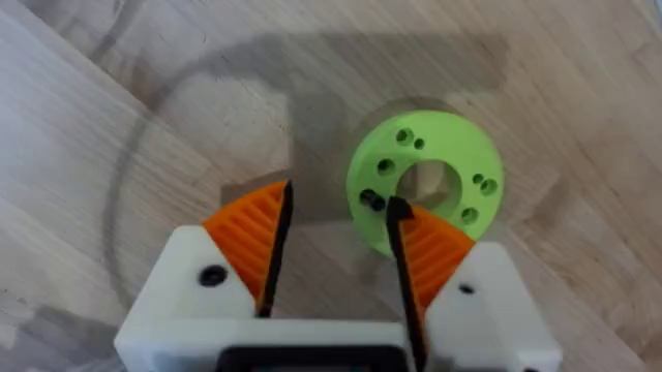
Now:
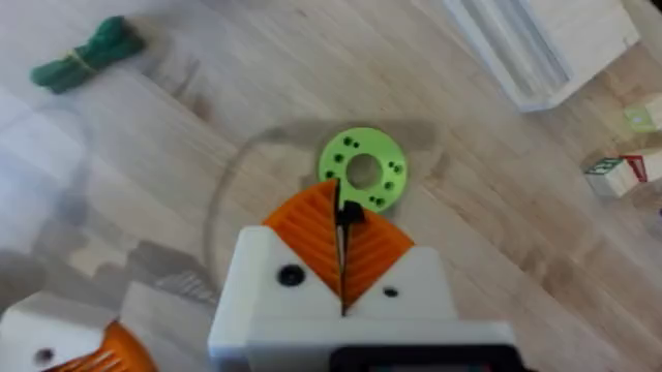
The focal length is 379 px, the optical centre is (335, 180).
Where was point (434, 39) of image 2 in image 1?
out of view
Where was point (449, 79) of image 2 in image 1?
[594, 53]
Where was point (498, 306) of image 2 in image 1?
out of view
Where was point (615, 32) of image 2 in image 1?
out of view
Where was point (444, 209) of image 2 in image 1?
[543, 269]
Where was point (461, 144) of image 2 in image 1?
[592, 168]
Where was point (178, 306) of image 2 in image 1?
out of view
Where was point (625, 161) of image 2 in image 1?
out of view
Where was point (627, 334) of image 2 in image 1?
out of view
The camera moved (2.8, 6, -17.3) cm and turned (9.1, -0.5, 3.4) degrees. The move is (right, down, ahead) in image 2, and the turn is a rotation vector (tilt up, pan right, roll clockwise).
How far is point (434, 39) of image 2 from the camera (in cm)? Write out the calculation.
Match in image 1: out of view, so can't triangulate
Estimated depth ≈ 39.2 cm
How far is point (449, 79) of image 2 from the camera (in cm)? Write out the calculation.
Match in image 1: (594, 53)
Lens distortion: small
Corrected for the turn = (594, 53) rotated by (-9.1, 0.5, -3.4) degrees = (582, 102)
Shift in x = 582 - 449 = 133 px
Pixels from centre = 582 - 335 = 247 px
Depth = (focal length · move right - pixels from centre · move ahead) / shift = (379 · 2.8 - 247 · (-17.3)) / 133 = (1061.2 - (-4273.1)) / 133 = 5334.3 / 133 = 40.1 cm
